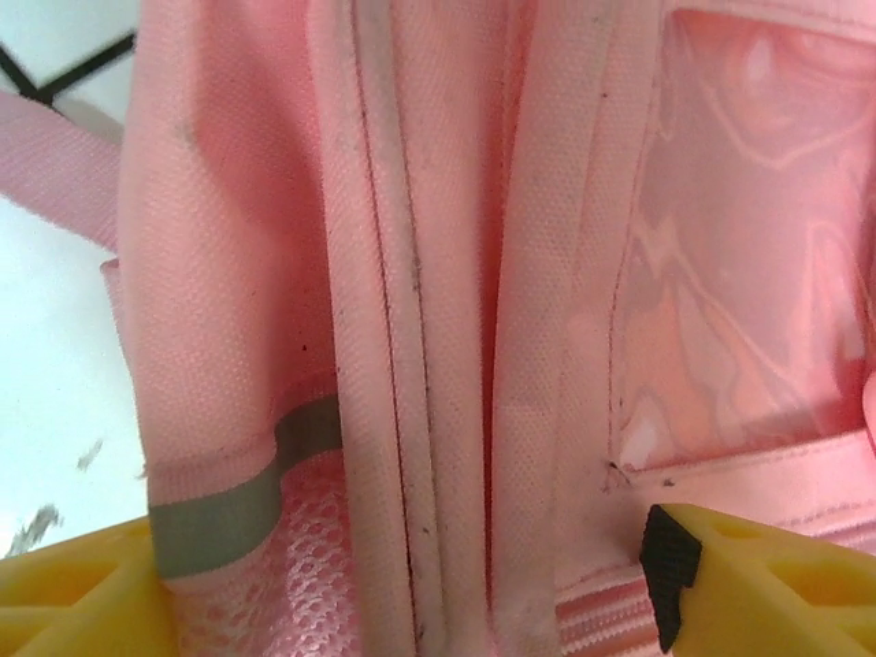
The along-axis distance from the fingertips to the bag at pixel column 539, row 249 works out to 0.008 m.
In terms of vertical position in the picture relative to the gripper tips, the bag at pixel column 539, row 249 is further up.
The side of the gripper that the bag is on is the right.
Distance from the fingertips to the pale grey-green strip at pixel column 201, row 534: 0.041 m.
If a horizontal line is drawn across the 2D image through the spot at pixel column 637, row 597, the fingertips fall above it.
